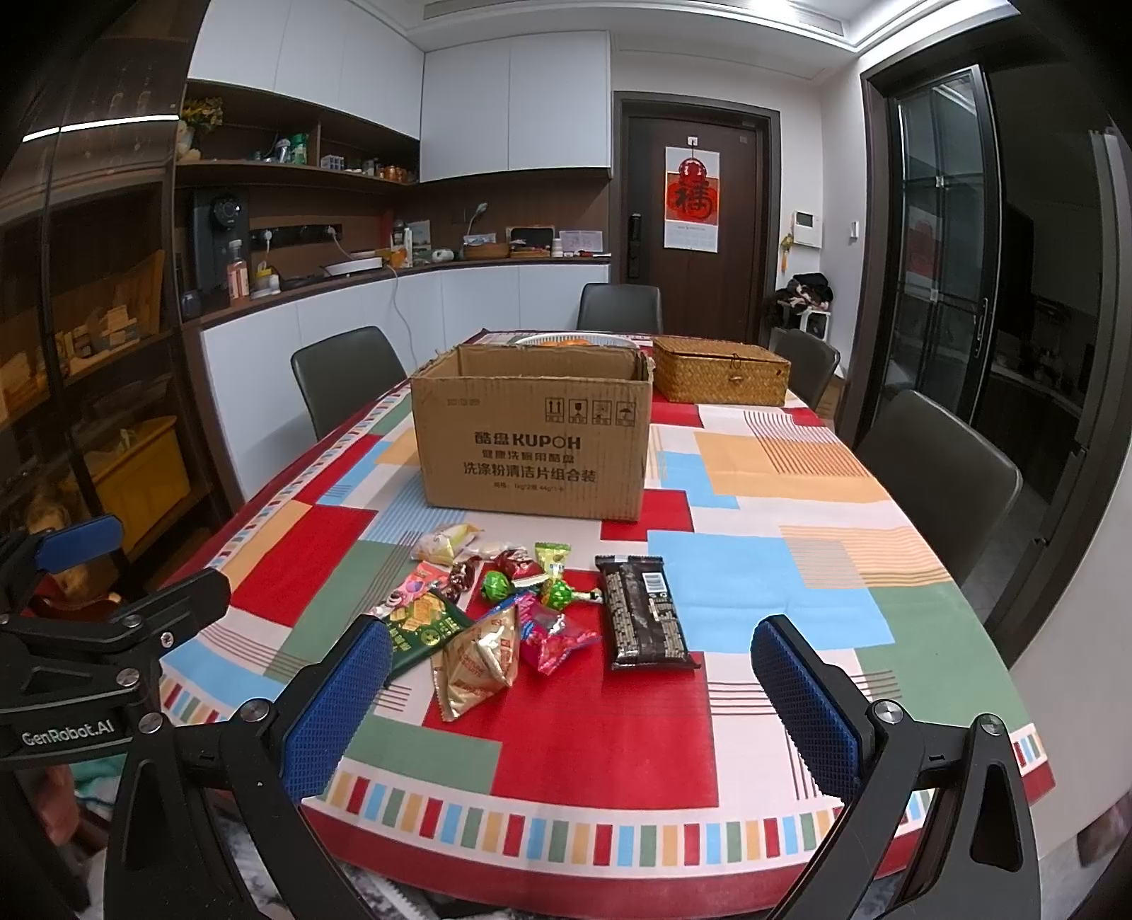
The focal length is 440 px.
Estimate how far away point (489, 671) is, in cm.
25.9
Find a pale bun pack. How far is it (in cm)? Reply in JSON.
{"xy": [442, 544], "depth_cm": 37.9}
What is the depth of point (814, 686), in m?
0.07
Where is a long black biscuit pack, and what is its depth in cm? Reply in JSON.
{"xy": [645, 612], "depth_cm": 31.9}
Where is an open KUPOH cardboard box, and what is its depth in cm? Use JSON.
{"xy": [534, 439], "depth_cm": 41.1}
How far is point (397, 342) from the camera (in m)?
1.75
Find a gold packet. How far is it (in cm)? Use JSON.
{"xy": [475, 662], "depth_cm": 25.7}
